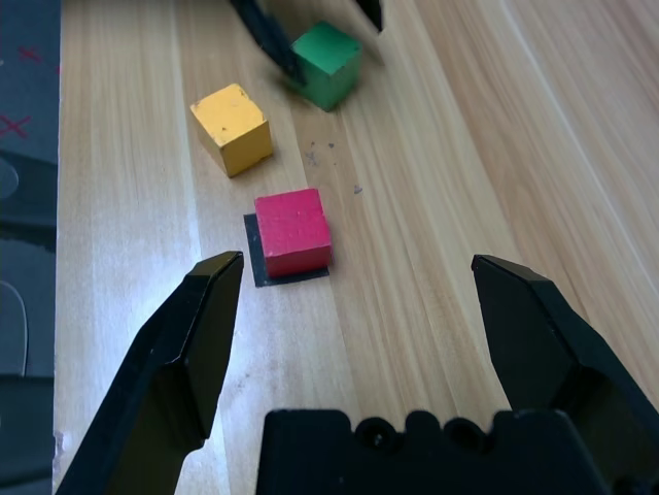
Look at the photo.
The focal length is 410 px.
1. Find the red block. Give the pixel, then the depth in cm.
293,230, 24.5 centimeters
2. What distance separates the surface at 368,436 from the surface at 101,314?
24.4 centimeters.
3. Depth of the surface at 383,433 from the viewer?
6.2 centimeters.
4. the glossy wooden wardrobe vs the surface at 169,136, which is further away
No glossy wooden wardrobe in view.
